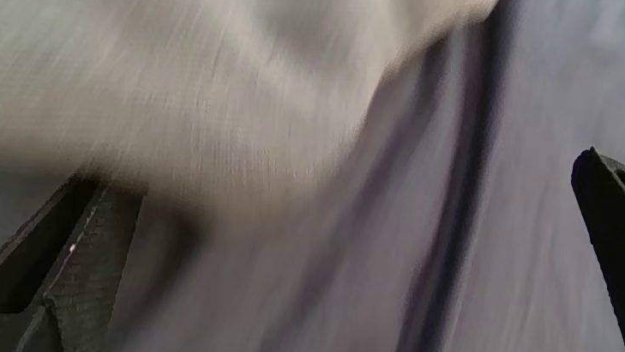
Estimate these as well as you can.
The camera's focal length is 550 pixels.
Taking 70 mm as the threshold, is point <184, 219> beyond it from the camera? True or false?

True

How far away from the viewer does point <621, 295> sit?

Around 98 mm

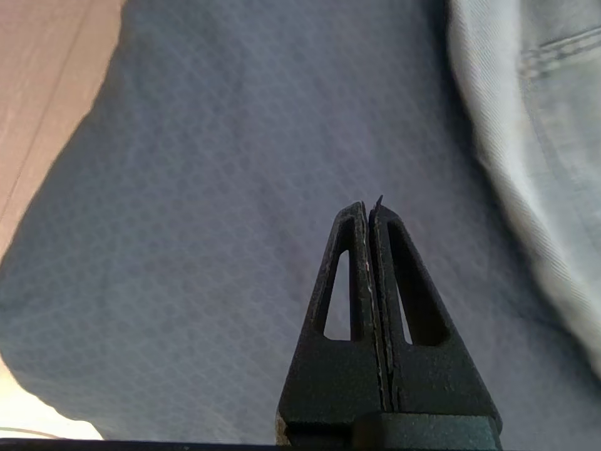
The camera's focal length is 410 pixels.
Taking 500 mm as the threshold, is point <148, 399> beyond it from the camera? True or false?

False

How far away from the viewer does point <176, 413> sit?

Around 216 mm

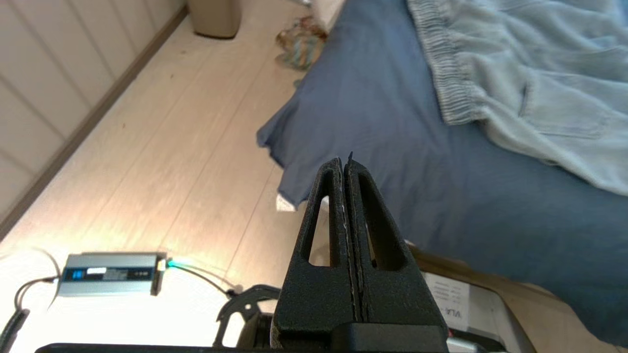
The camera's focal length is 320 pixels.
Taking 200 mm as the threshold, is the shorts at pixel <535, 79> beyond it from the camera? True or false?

True

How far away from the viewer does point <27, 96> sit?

Around 829 mm

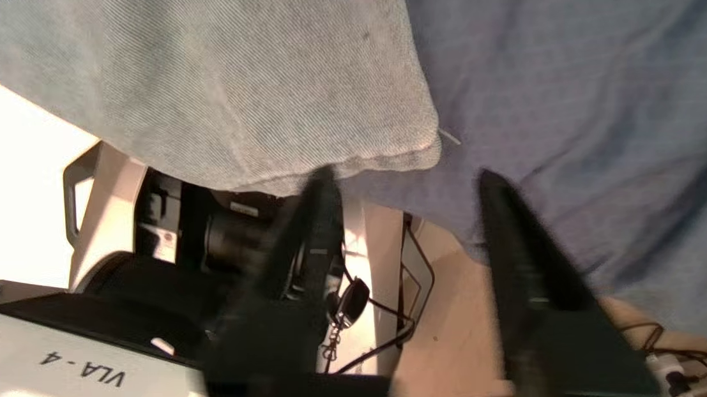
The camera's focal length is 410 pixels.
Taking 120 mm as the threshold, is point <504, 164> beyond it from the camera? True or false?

True

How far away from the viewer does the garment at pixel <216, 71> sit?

Around 170 mm

